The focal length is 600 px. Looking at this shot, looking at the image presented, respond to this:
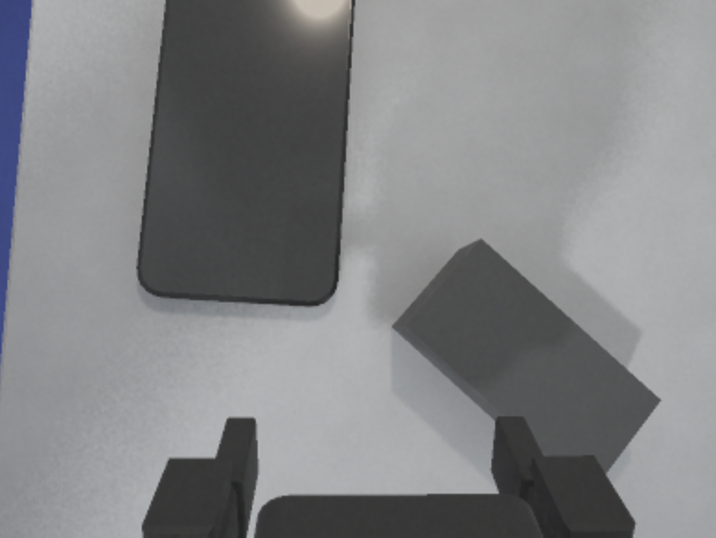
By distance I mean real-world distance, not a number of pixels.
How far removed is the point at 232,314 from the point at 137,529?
0.267ft

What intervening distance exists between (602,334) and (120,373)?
0.602ft

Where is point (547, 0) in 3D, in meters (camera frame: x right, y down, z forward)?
(0.080, -0.113, 0.253)

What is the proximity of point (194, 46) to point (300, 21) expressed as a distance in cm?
4.2

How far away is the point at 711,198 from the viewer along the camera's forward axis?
25.2 centimetres

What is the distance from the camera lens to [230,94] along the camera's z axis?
225 millimetres

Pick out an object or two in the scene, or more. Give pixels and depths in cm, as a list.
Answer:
- phone (251, 115): 22.5 cm
- block (525, 358): 20.6 cm

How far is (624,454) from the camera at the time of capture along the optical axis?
0.236 m

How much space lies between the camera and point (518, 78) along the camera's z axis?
0.248 meters

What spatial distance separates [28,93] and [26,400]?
0.114 meters

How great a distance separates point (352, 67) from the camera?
9.45 inches

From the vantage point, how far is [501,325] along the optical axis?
207 mm

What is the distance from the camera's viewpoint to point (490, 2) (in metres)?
0.250

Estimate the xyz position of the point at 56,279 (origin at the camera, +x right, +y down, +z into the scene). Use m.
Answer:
(-0.110, 0.004, 0.219)

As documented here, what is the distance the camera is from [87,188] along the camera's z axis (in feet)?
0.732
